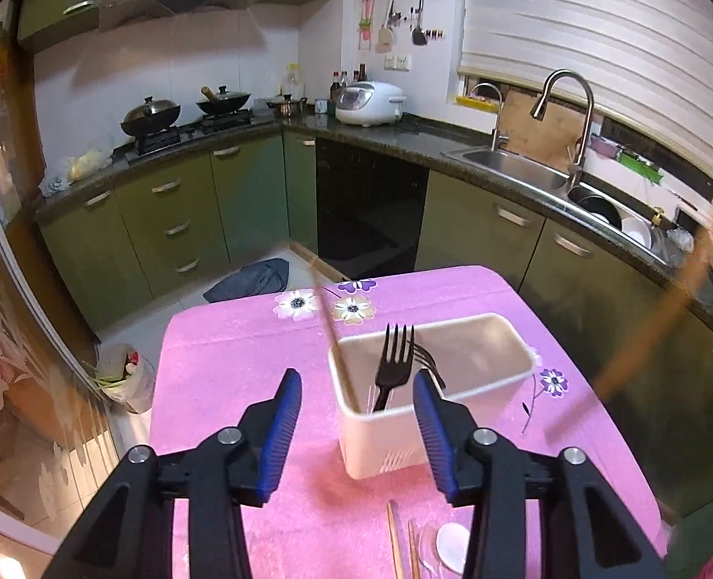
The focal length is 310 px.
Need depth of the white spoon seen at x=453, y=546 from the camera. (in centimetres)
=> ~20.3 cm.
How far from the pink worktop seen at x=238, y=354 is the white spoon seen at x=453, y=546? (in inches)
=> ~13.6 in.
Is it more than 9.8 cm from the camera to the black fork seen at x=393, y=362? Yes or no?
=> Yes.
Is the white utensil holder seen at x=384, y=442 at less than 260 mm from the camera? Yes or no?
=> Yes.
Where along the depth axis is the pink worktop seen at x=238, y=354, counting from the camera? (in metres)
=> ~0.391 m.
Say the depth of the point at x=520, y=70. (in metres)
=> ~0.991 m.
